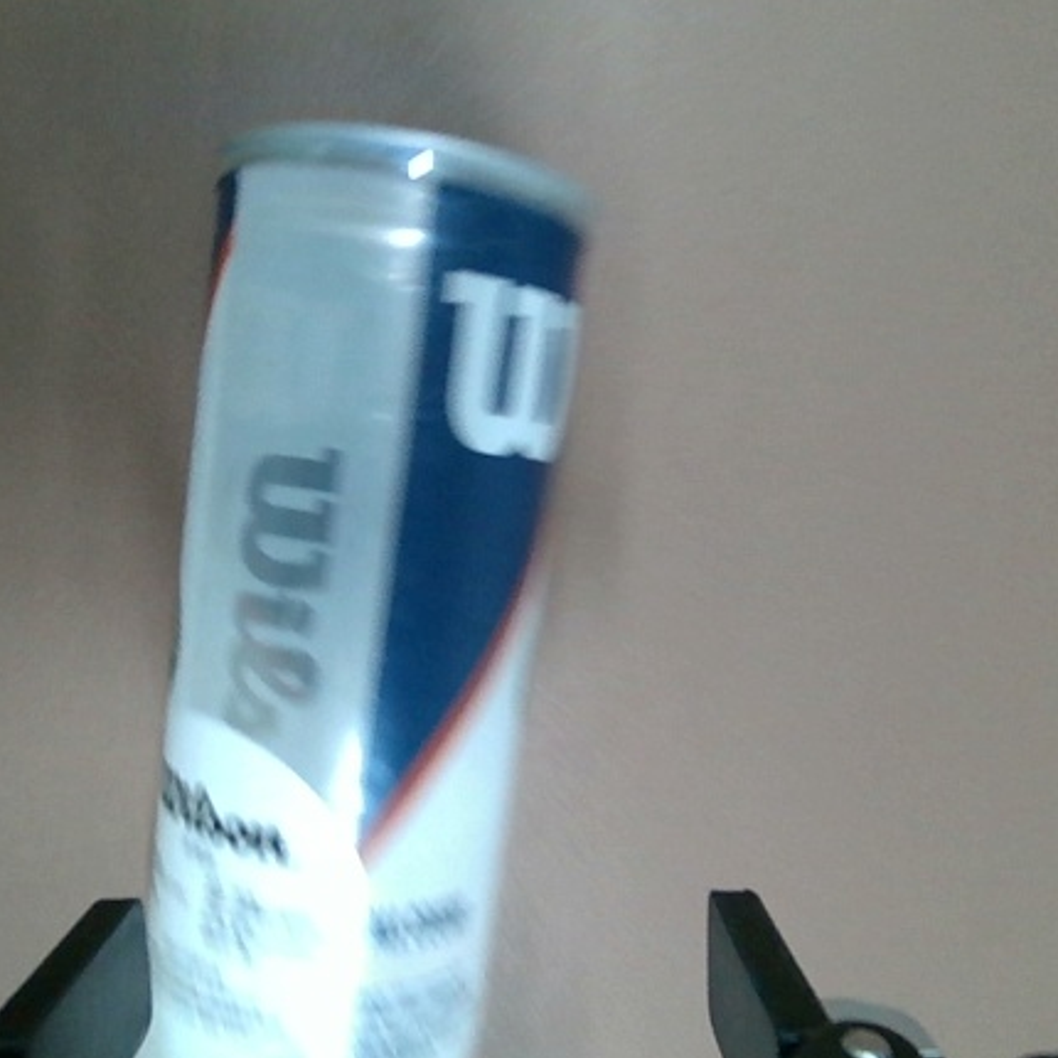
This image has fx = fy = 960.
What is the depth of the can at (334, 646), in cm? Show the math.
Real size ≈ 6.2 cm
Endpoints: (178, 630), (528, 666)
Size in pixels = √((528 − 178)² + (666 − 630)²) = 352 px
Distance = focal length × real size ÷ size in pixels = 960 × 6.2 ÷ 352 = 16.9 cm
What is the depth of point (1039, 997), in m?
0.283
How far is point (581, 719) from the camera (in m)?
0.254
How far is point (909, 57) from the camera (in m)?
0.236
